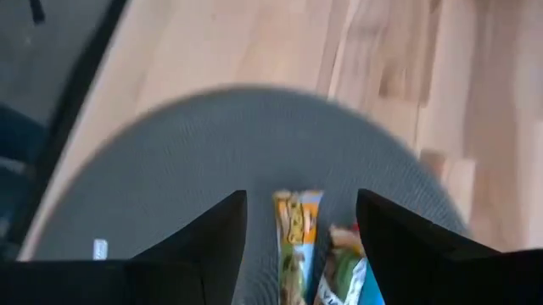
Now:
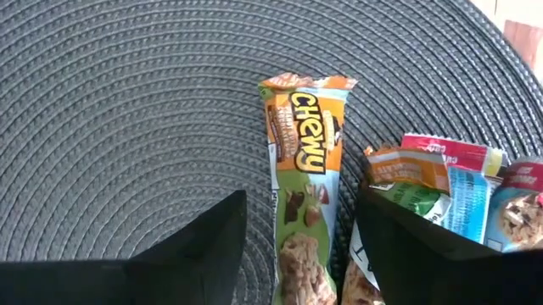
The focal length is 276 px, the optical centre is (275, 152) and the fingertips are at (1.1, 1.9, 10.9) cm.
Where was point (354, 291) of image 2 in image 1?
out of view
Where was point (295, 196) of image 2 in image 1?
[288, 257]
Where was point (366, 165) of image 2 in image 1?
[330, 238]
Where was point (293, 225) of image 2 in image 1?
[286, 272]
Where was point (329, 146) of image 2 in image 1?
[306, 230]
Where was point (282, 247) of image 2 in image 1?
[281, 286]
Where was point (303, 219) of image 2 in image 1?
[290, 269]
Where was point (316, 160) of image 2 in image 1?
[298, 238]
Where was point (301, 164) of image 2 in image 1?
[290, 240]
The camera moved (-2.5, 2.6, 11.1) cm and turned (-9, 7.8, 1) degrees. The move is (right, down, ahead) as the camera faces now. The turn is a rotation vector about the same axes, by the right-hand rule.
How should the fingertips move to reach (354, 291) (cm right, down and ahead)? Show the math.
In image 1: out of view, so can't triangulate
Estimated depth ≈ 10.3 cm
Right of the camera = (x - centre x) * depth / focal length = (354 - 275) * 10.3 / 276 = 2.9 cm
Down from the camera = (y - centre y) * depth / focal length = (291 - 152) * 10.3 / 276 = 5.2 cm
Offset = (right, down, depth) - fingertips = (2.9, 5.2, 10.3) - (1.1, 1.9, 10.9) = (1.8, 3.3, -0.6) cm
Between the fingers? no
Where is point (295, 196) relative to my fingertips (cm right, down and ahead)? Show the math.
In image 1: (288, 257)
Lens distortion: small
Without the rotation = (288, 257) rotated by (9, -7.8, -1) degrees = (252, 210)
Parallax in x = 252 - 295 = -43 px
Pixels from centre = 252 - 275 = -23 px
Depth = (focal length * move right - pixels from centre * move ahead) / parallax = (276 * (-2.5) - (-23) * 11.1) / (-43) = (-690 - (-255.3)) / (-43) = -434.7 / (-43) = 10.1 cm
Right of the camera = (x - centre x) * depth / focal length = (295 - 275) * 10.1 / 276 = 0.7 cm
Down from the camera = (y - centre y) * depth / focal length = (196 - 152) * 10.1 / 276 = 1.6 cm
Offset = (right, down, depth) - fingertips = (0.7, 1.6, 10.1) - (1.1, 1.9, 10.9) = (-0.4, -0.3, -0.8) cm
Between the fingers? yes
